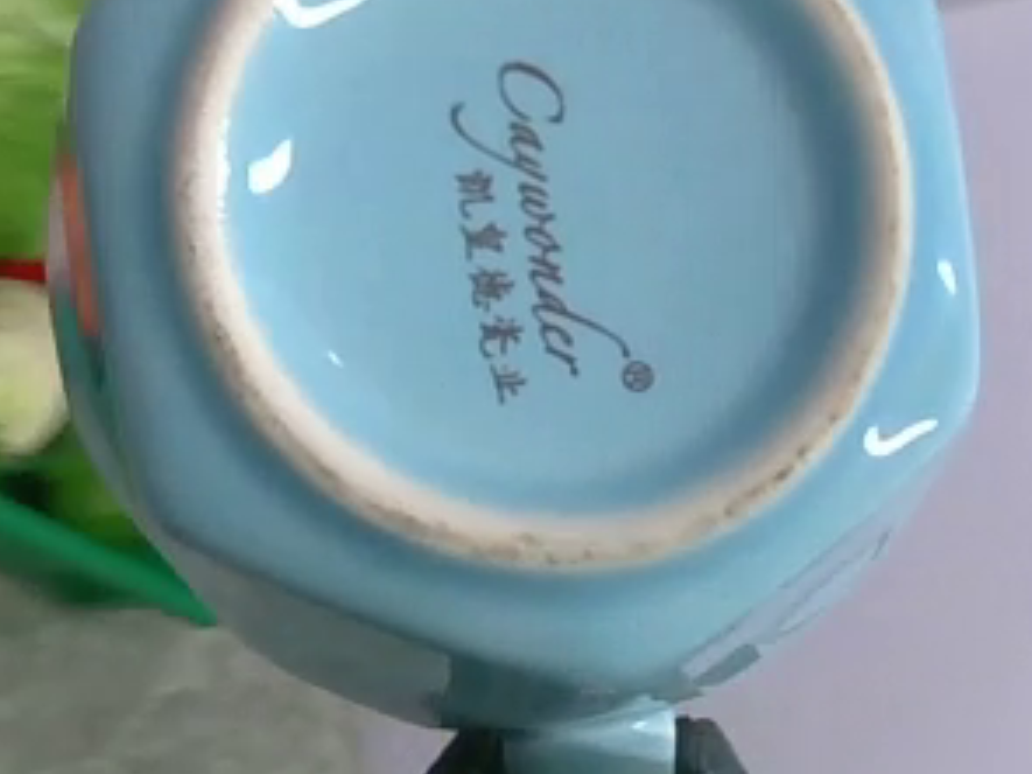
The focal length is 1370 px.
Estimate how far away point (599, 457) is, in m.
0.092
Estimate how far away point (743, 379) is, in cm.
9.4
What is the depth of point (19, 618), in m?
0.612
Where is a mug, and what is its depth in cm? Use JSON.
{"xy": [512, 278], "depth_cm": 9.5}
